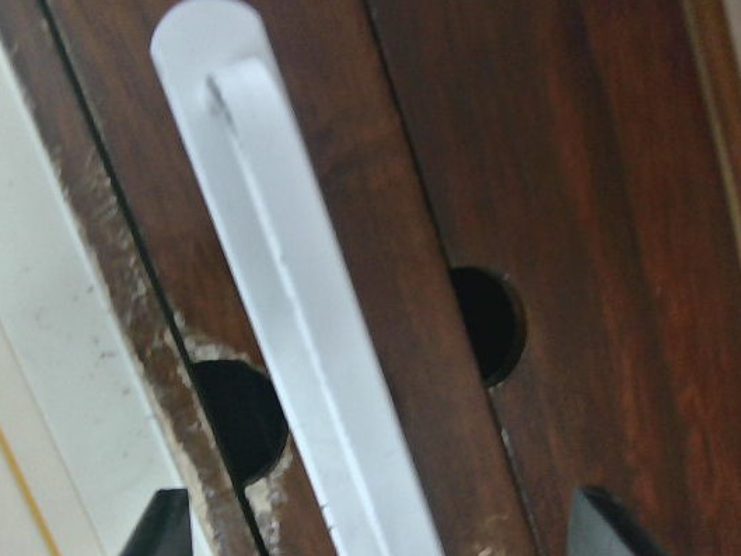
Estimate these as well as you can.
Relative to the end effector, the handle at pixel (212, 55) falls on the left.
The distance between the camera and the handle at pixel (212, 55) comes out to 17 cm.
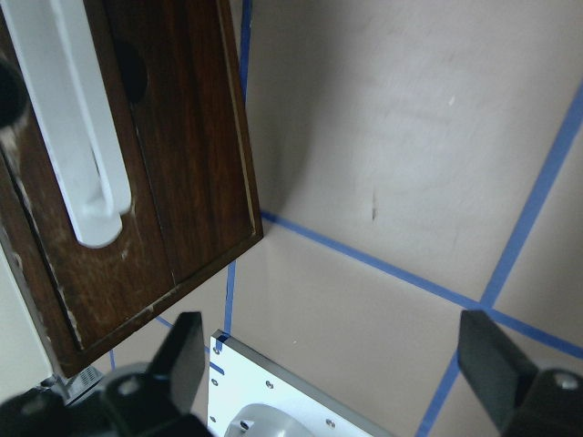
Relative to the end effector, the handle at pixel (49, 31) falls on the left.
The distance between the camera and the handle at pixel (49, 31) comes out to 21 cm.
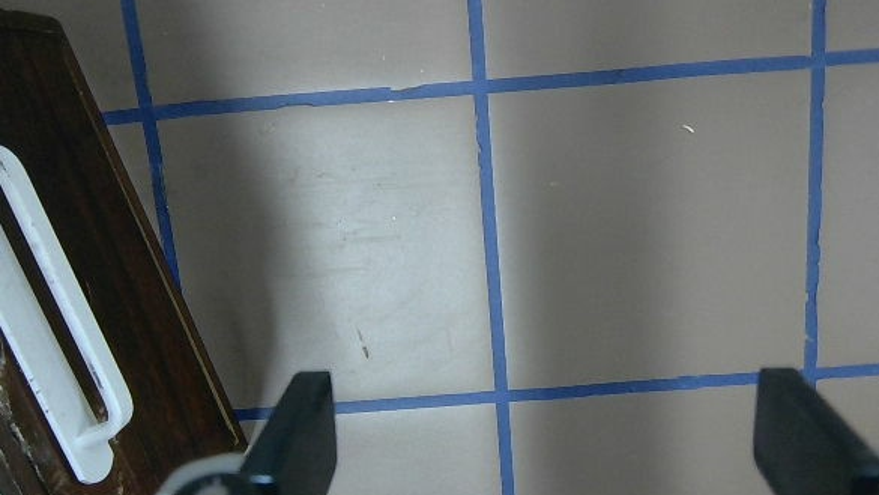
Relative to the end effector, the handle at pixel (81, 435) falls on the left.
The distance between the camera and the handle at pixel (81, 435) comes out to 37 cm.
